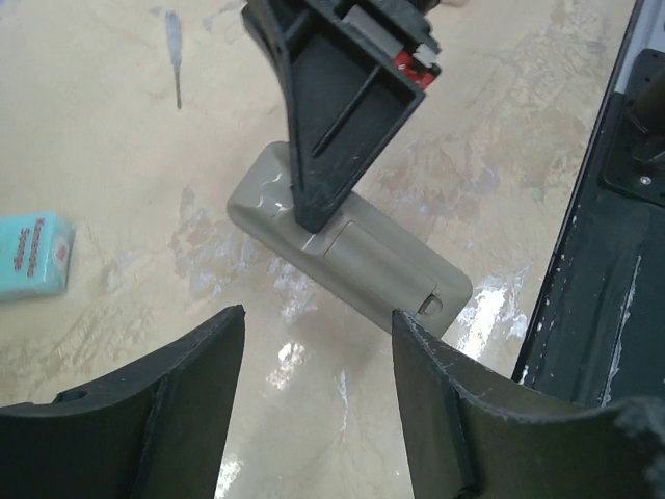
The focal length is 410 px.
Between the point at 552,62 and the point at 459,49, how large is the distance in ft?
0.347

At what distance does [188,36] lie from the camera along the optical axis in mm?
475

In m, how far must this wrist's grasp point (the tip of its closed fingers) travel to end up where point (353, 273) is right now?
0.052

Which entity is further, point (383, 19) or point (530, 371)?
point (530, 371)

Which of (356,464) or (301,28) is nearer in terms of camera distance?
(301,28)

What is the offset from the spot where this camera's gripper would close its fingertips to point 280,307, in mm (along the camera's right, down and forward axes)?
(-42, 22, 198)

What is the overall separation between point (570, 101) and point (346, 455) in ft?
1.389

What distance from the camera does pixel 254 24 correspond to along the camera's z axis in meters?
0.207

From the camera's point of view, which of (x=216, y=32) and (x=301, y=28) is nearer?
(x=301, y=28)

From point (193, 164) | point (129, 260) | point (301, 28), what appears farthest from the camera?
point (193, 164)

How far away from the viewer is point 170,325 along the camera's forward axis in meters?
0.340

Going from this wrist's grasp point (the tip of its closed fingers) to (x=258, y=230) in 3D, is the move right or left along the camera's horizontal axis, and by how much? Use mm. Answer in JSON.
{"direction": "left", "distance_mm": 31}

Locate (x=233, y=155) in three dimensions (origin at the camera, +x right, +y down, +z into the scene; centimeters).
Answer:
(-10.7, -9.8, 40.8)

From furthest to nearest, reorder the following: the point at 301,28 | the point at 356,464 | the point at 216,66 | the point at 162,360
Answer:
1. the point at 216,66
2. the point at 356,464
3. the point at 301,28
4. the point at 162,360

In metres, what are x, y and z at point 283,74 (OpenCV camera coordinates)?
(-0.024, -0.077, 0.174)

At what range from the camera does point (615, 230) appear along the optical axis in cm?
36.9

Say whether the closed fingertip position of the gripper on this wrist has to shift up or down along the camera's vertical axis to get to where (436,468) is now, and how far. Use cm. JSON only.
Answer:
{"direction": "down", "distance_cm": 2.1}

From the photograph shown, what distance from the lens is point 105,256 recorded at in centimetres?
36.5

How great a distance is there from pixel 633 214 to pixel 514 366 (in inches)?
7.46

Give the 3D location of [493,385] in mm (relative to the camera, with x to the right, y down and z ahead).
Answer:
(31, 27, 82)

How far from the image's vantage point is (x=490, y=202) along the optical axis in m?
0.387

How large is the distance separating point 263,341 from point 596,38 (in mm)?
510

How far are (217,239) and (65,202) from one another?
0.158 m

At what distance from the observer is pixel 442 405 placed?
80 millimetres

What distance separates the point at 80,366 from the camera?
0.327 metres

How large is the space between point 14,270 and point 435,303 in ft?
1.116

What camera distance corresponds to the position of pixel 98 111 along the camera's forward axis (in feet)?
1.413
